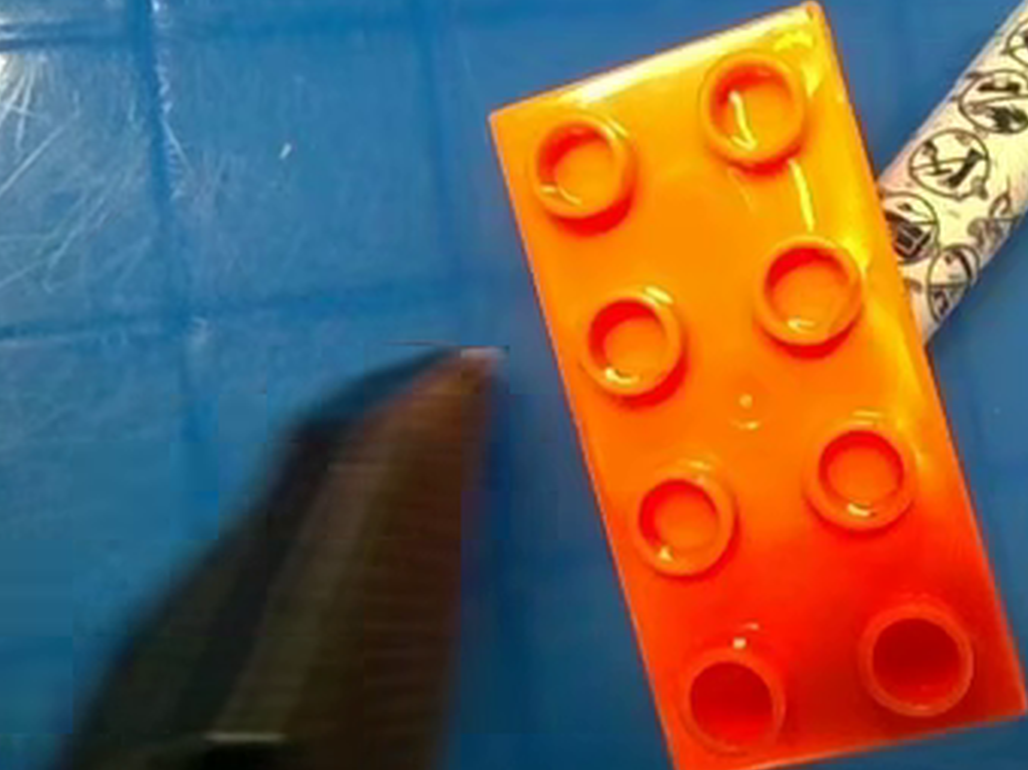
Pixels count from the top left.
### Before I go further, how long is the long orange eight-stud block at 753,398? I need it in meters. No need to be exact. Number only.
0.06

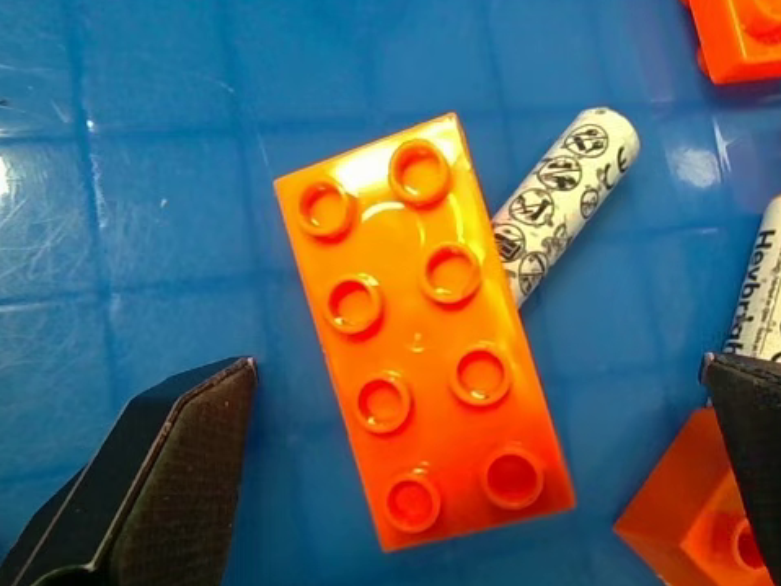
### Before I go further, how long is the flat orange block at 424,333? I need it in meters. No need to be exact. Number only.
0.06

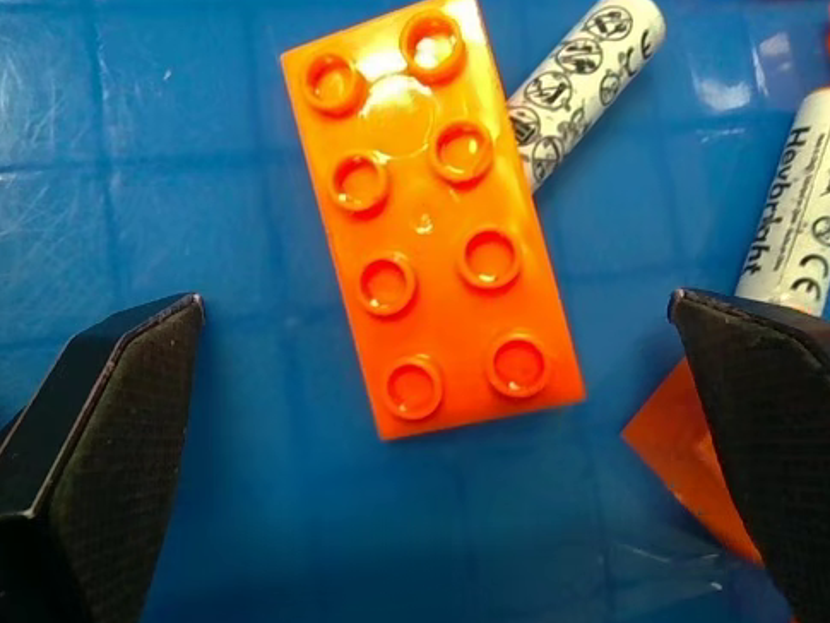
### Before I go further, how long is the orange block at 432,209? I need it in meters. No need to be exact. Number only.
0.06

